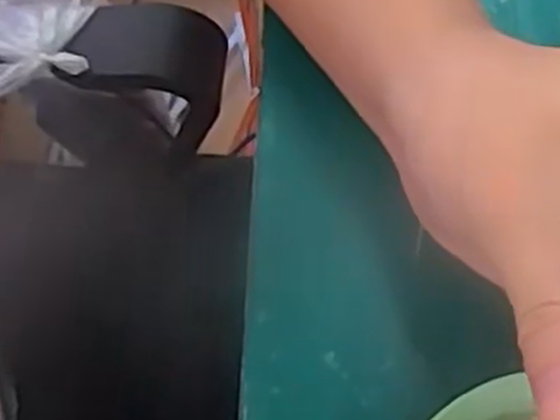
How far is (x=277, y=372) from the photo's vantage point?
0.290 meters

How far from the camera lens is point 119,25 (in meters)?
0.522

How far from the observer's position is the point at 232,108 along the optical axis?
110.1 cm

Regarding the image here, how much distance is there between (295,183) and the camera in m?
0.306

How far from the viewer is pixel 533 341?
16.5 cm

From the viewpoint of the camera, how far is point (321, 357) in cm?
28.8

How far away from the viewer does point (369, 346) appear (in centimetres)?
28.7

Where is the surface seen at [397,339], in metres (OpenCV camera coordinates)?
(0.039, 0.043, 0.285)

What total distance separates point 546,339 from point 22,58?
1.375 feet

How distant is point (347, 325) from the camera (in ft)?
0.951

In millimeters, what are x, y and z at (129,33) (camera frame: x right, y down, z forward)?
(-83, -102, 520)

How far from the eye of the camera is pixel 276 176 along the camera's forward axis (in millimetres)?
308

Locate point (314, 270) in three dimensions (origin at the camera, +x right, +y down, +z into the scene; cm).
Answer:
(1.3, 2.1, 29.6)
